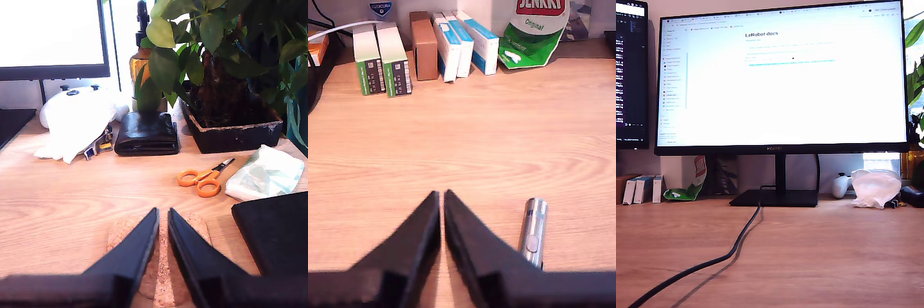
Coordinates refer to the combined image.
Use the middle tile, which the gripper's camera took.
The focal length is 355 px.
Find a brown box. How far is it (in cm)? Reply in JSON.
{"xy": [424, 48], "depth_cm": 46.5}
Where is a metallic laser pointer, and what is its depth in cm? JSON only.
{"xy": [533, 231], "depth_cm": 26.0}
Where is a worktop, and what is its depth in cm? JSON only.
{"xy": [487, 135], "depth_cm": 37.4}
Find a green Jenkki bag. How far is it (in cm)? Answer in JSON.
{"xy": [533, 36], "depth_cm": 53.0}
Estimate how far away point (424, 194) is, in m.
0.307
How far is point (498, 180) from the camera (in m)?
0.317
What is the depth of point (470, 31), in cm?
50.8
